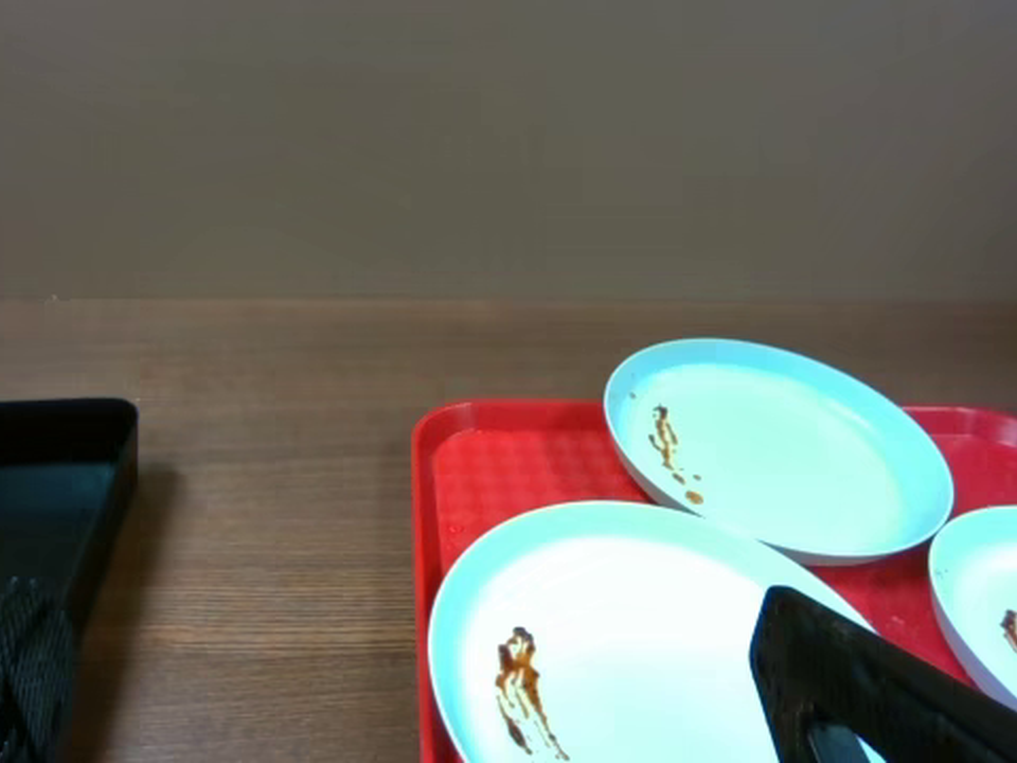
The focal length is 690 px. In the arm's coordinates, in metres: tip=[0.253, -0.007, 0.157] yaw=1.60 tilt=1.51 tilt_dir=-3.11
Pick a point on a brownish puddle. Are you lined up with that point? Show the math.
Brownish puddle: pixel (518, 681)
Where the gripper would land, going straight down: below the picture
Gap right in the picture ~ 0.048 m
Gap up in the picture ~ 0.116 m
Picture right, in the arm's axes = (cos(yaw), sin(yaw)) = (cos(1.60), sin(1.60)) = (-0.029, 1.000)
Picture up, in the arm's axes = (-sin(yaw), cos(yaw)) = (-1.000, -0.029)
Move = gap right * picture right + gap up * picture up = 0.048 * (-0.029, 1.000) + 0.116 * (-1.000, -0.029) = (-0.117, 0.045) m
Target = tip + move = (0.253, -0.007) + (-0.117, 0.045) = (0.136, 0.038) m
Distance to move = sqrt((-0.117)**2 + 0.045**2) = 0.125 m
Lined up (within 0.02 m)? 0.125 >= 0.02, so no
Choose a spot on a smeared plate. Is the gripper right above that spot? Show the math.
Smeared plate: pixel (765, 444)
Where the gripper would land, going straight down: below the picture
Gap right in the picture ~ 0.218 m
Gap up in the picture ~ 0.278 m
Picture right, in the arm's axes = (cos(yaw), sin(yaw)) = (cos(1.60), sin(1.60)) = (-0.029, 1.000)
Picture up, in the arm's axes = (-sin(yaw), cos(yaw)) = (-1.000, -0.029)
Move = gap right * picture right + gap up * picture up = 0.218 * (-0.029, 1.000) + 0.278 * (-1.000, -0.029) = (-0.284, 0.210) m
Target = tip + move = (0.253, -0.007) + (-0.284, 0.210) = (-0.031, 0.203) m
Distance to move = sqrt((-0.284)**2 + 0.210**2) = 0.353 m
Lined up (within 0.02 m)? 0.353 >= 0.02, so no
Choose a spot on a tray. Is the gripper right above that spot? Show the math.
Tray: pixel (511, 456)
Where the gripper would land, going straight down: below the picture
Gap right in the picture ~ 0.064 m
Gap up in the picture ~ 0.270 m
Picture right, in the arm's axes = (cos(yaw), sin(yaw)) = (cos(1.60), sin(1.60)) = (-0.029, 1.000)
Picture up, in the arm's axes = (-sin(yaw), cos(yaw)) = (-1.000, -0.029)
Move = gap right * picture right + gap up * picture up = 0.064 * (-0.029, 1.000) + 0.270 * (-1.000, -0.029) = (-0.272, 0.056) m
Target = tip + move = (0.253, -0.007) + (-0.272, 0.056) = (-0.019, 0.049) m
Distance to move = sqrt((-0.272)**2 + 0.056**2) = 0.278 m
Lined up (within 0.02 m)? 0.278 >= 0.02, so no
